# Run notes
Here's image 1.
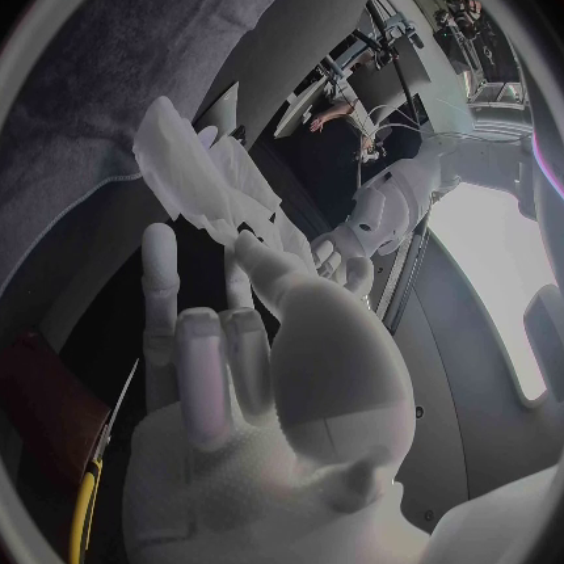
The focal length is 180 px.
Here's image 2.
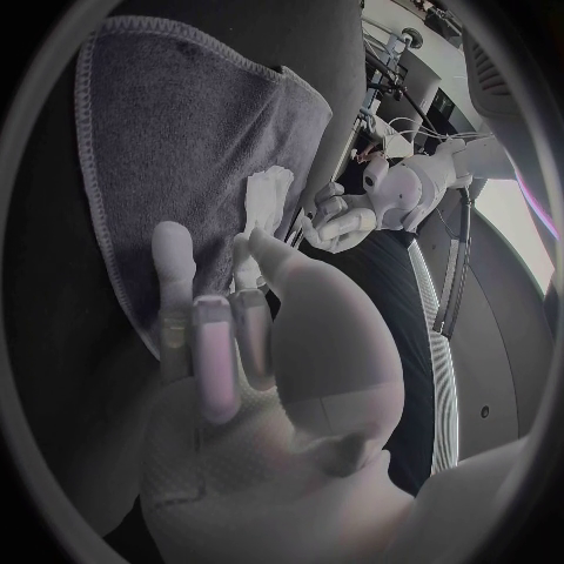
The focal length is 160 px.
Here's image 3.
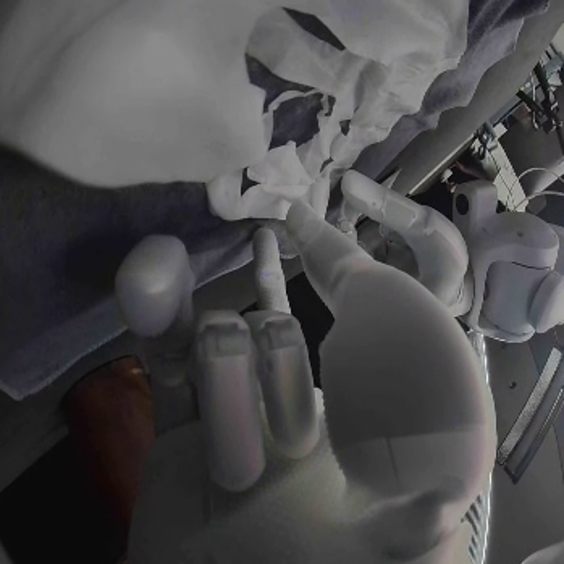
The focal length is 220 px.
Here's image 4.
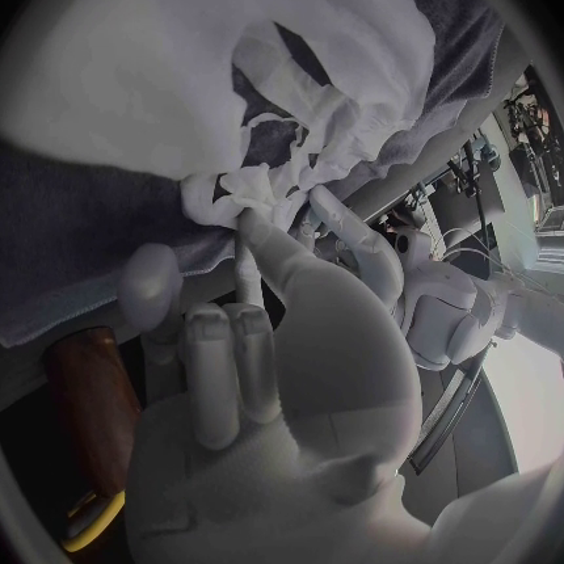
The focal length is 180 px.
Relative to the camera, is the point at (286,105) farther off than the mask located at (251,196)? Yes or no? No.
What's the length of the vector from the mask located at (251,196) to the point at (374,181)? 20.0 centimeters.
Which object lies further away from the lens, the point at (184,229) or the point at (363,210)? The point at (363,210).
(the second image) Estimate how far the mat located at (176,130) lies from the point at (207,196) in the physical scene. 4.2 centimeters.
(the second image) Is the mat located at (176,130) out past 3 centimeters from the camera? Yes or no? Yes.
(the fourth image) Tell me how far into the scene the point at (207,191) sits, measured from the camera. 7.2 centimeters.
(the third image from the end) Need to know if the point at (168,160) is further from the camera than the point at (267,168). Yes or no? No.
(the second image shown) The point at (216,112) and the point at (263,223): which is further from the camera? The point at (263,223).
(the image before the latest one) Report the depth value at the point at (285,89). 6.6 centimeters.
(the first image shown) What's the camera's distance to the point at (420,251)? 58.4 centimeters.
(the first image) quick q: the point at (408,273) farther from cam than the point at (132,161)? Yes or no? Yes.
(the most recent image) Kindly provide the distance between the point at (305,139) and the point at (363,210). 35.2 centimeters.
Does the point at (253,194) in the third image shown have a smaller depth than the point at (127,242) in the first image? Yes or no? Yes.
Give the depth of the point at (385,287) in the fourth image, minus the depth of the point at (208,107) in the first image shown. -3.8 centimeters.
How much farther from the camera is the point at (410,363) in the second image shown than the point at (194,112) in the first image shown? 83.4 centimeters.
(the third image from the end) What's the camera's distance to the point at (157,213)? 6.9 centimeters.
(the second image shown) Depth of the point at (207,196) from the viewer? 9.5 centimeters.
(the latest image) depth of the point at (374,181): 21.1 centimeters.
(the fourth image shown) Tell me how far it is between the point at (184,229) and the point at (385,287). 16.8 centimeters.
